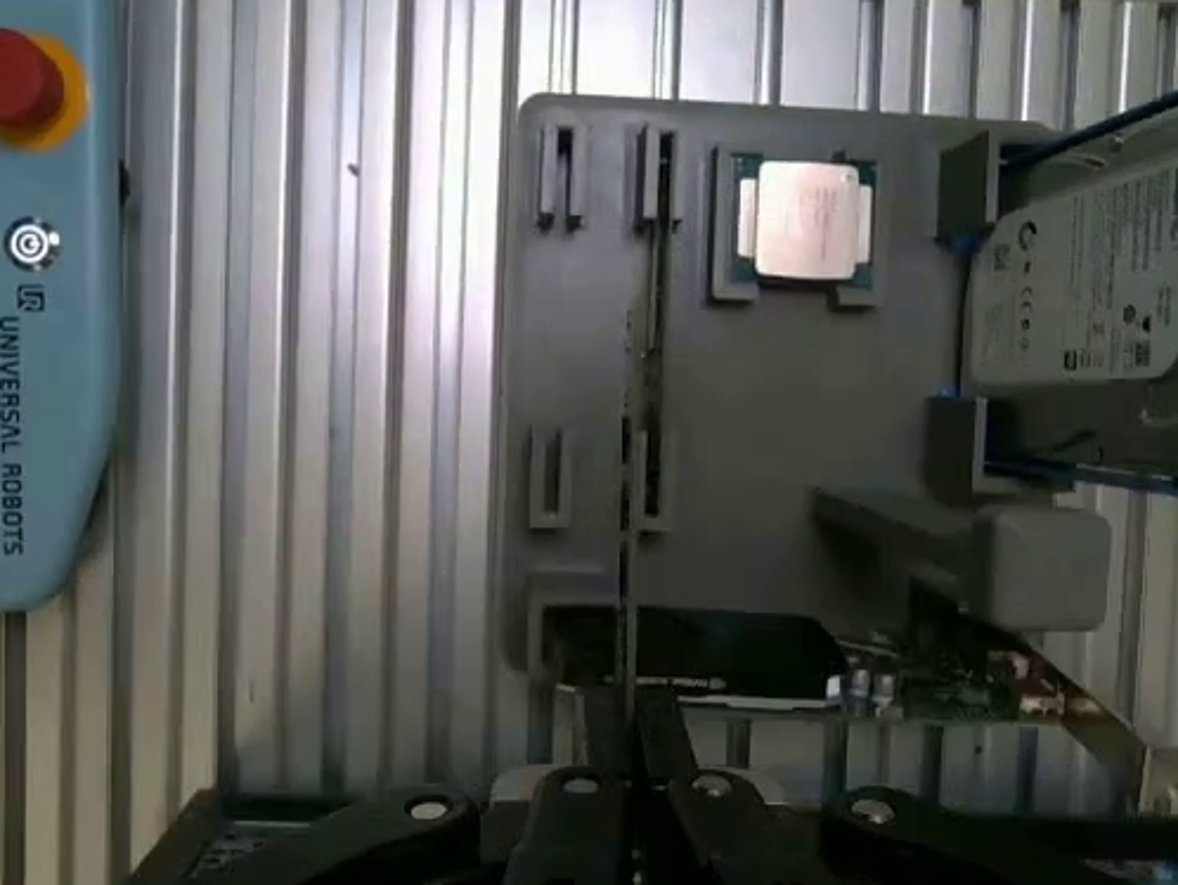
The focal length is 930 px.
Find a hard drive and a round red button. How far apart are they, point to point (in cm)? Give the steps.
Hard drive: pixel (1124, 280), depth ≈ 26.4 cm
Round red button: pixel (10, 81), depth ≈ 28.3 cm
Offset in the image plane ≈ 33.6 cm
Depth offset = 28.3 − 26.4 = 1.9 cm
Distance = √(offset in the image plane² + depth offset²) = √(33.6² + 1.9²) = 33.7 cm
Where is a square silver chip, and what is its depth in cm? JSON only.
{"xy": [807, 228], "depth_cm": 34.0}
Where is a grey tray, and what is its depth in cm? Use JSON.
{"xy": [746, 472], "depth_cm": 35.5}
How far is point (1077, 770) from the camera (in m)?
0.38
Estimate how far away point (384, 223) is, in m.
0.35
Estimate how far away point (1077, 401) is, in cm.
28.4
